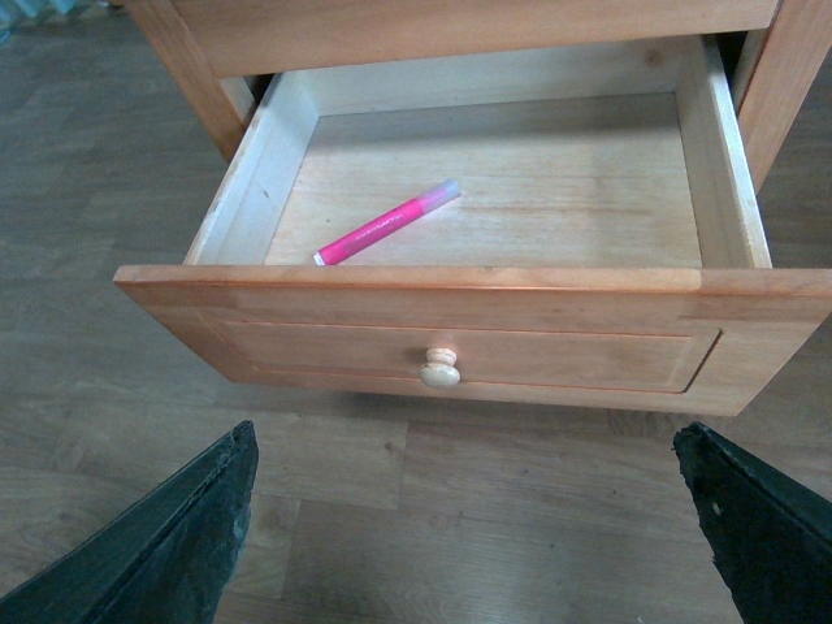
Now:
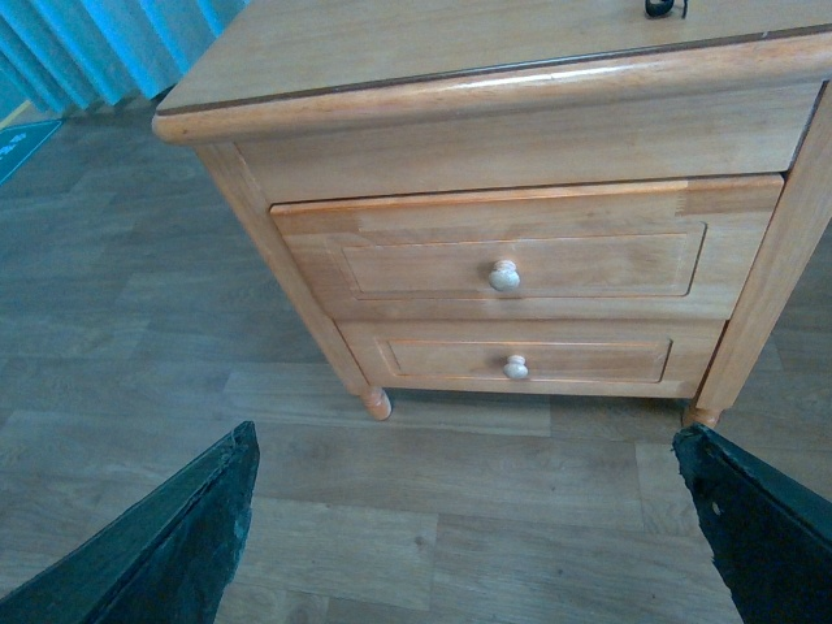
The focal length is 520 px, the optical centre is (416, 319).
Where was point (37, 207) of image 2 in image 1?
out of view
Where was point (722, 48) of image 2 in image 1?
out of view
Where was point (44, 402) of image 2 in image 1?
[8, 322]
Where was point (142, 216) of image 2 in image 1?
[102, 133]
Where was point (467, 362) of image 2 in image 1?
hidden
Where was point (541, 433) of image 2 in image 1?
hidden
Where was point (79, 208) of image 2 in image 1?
[35, 125]
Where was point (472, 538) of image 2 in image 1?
[441, 443]
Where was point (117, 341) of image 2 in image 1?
[81, 260]
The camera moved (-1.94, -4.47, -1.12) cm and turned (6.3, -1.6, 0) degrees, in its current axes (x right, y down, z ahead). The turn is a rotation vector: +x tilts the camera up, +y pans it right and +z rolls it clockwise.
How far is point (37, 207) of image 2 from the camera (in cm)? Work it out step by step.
Match in image 1: out of view, so can't triangulate
Estimated depth ≈ 140.4 cm
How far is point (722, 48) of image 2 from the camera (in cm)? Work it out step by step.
Match in image 1: out of view, so can't triangulate
Estimated depth ≈ 27.4 cm
